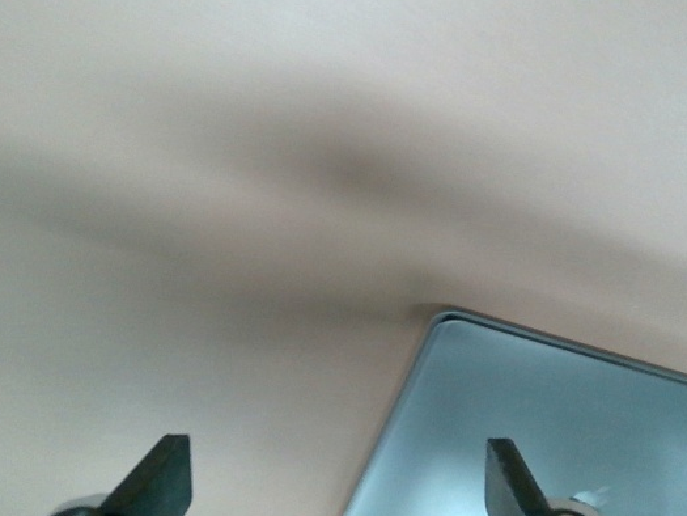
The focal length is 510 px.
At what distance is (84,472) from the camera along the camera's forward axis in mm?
325

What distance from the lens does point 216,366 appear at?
11.61 inches

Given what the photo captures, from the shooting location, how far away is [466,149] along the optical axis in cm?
24.7

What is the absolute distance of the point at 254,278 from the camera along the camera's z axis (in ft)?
0.895

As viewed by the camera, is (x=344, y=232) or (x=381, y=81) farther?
(x=344, y=232)

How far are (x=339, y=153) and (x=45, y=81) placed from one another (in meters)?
0.135

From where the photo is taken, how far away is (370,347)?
0.959ft

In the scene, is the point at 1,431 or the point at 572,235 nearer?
the point at 572,235

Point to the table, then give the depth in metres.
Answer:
(342, 108), 0.238 metres

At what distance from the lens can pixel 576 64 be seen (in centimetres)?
23.1

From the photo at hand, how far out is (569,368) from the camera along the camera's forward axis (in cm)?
29.6

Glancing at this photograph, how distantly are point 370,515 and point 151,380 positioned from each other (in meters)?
0.171

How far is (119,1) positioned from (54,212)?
0.105 meters

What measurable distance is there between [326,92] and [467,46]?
68mm

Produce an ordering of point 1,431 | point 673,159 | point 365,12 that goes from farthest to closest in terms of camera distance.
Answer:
1. point 1,431
2. point 673,159
3. point 365,12

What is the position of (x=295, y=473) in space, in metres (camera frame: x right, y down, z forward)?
(-0.031, 0.139, 0.330)

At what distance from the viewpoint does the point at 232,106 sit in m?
0.237

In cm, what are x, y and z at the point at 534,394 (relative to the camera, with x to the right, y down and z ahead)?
(11.7, 8.4, 30.3)
